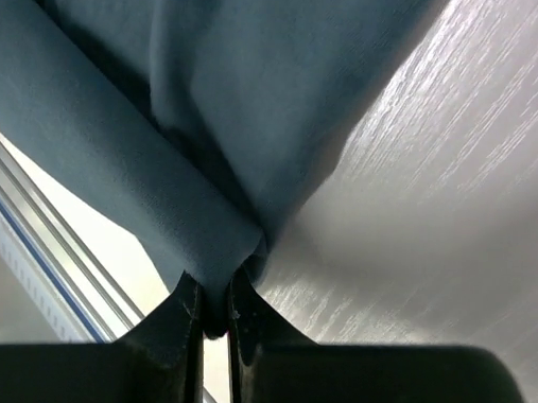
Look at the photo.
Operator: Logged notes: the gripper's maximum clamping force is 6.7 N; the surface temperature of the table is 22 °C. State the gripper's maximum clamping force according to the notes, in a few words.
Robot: 6.7 N
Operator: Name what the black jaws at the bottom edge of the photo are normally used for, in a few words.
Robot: gripping and holding objects
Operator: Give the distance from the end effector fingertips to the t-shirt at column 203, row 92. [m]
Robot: 0.061 m.
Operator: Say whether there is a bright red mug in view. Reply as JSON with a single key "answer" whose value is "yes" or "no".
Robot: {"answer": "no"}
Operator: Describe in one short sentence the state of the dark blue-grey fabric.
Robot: The fabric is bunched up and creased.
